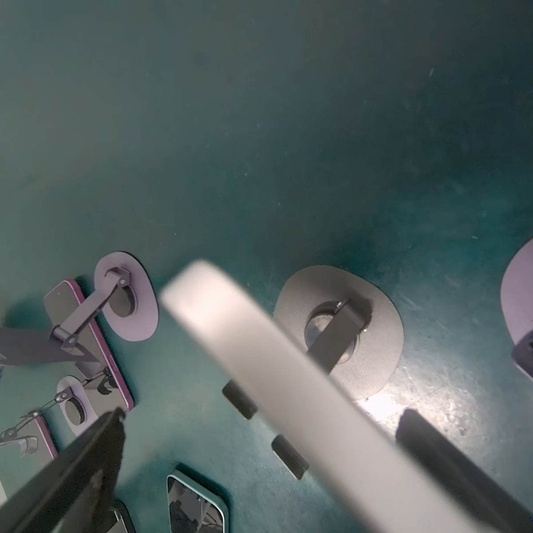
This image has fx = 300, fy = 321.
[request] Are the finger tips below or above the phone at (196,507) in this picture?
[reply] In the picture, the finger tips are above the phone at (196,507).
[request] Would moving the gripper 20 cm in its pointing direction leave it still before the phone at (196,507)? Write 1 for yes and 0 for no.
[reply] 0
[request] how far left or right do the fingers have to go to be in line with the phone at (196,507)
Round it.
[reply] Something like 6 cm left.
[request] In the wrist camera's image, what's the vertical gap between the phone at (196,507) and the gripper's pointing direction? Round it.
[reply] Shift 25 cm down to line up.
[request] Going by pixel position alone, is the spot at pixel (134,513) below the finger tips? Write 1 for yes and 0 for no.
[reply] 1.
